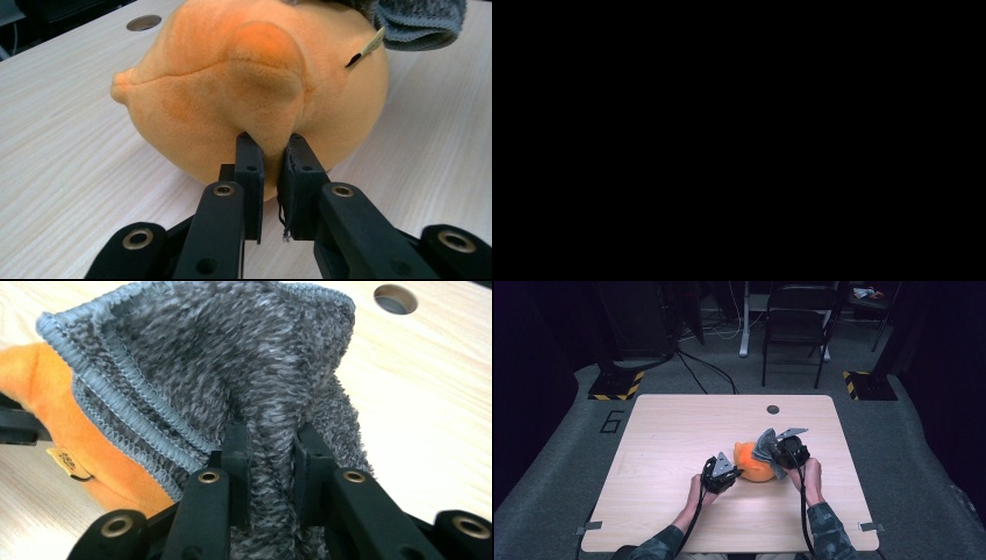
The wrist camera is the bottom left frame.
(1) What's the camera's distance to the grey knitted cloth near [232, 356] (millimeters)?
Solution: 89 mm
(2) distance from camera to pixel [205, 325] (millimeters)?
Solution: 84 mm
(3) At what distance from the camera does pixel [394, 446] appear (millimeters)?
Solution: 211 mm
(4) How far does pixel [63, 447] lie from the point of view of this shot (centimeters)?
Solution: 10.4 cm
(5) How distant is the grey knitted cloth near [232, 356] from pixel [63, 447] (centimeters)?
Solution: 8.0 cm
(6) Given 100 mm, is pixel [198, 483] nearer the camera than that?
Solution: Yes
